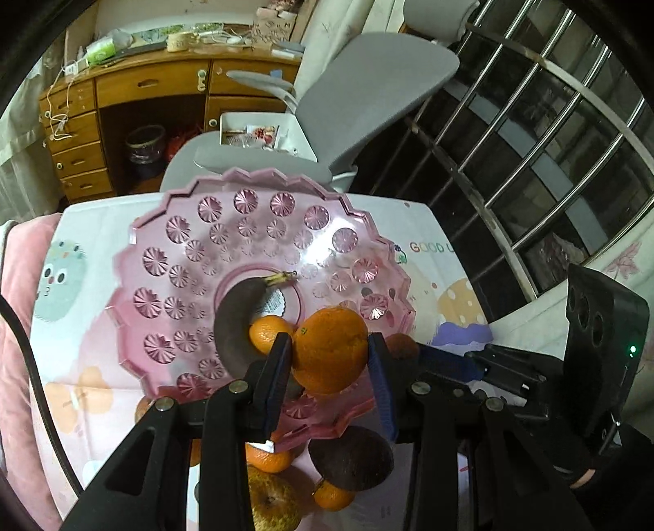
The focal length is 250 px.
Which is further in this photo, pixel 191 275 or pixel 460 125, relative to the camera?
pixel 460 125

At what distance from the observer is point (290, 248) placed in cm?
29.2

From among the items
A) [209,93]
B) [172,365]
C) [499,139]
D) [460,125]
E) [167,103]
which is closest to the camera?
[172,365]

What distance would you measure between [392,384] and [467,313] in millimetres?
345

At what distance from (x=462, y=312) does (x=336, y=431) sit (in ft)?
0.960

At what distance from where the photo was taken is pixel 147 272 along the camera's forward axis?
7.37 inches

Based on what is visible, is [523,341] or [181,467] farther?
[523,341]

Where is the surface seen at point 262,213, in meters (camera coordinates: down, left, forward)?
(-0.074, 0.074, 0.281)

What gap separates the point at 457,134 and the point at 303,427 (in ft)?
2.205

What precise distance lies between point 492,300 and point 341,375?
511mm

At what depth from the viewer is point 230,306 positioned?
0.216 m

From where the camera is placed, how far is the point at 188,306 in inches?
8.57

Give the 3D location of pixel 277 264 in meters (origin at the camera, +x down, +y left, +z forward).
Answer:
(-0.015, 0.056, 0.288)

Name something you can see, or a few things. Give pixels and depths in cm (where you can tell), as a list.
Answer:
- wrinkled brown fruit (401, 345): 15.7 cm
- grey office chair (360, 94): 45.9 cm
- dark avocado (351, 457): 14.5 cm
- small tangerine (266, 333): 20.6 cm
- pink glass fruit bowl (176, 294)
- yellowish pear-like fruit (274, 502)

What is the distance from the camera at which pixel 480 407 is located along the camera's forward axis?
0.207ft

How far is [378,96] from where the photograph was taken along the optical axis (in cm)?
41.2

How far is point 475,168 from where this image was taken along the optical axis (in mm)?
475

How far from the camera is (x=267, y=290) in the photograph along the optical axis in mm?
266
